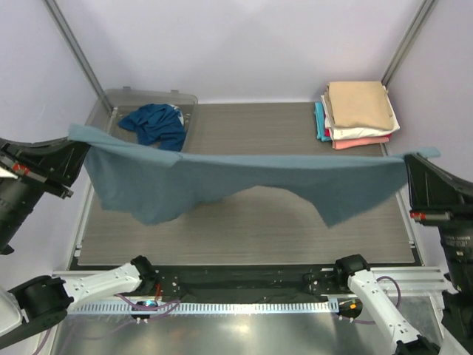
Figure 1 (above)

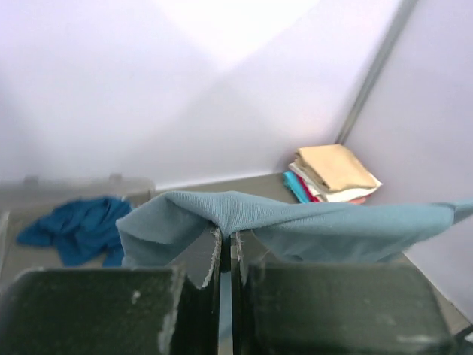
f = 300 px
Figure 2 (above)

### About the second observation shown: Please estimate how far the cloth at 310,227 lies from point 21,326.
4.9 inches or so.

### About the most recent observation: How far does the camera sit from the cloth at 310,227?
About 5.5 inches from the camera.

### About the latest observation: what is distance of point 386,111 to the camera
Estimated at 39.6 inches.

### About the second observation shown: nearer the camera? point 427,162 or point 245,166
Pretty sure it's point 427,162.

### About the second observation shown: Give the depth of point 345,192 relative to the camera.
Depth: 38.5 inches.

